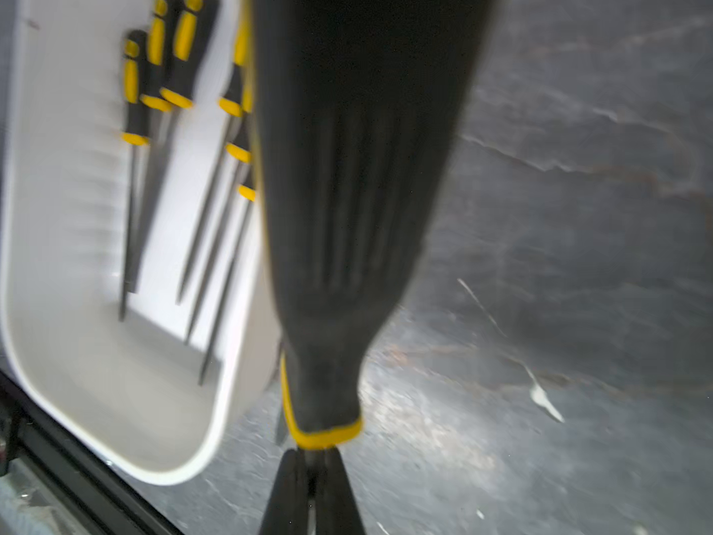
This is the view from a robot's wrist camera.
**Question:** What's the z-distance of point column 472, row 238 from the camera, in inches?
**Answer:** 6.3 in

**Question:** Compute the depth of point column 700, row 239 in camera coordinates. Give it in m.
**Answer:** 0.141 m

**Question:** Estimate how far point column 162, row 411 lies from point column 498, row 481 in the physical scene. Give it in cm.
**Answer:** 16.6 cm

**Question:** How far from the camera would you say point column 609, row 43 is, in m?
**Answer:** 0.145 m

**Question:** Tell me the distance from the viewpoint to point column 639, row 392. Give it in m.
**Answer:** 0.148 m

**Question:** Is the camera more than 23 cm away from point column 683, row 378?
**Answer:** no

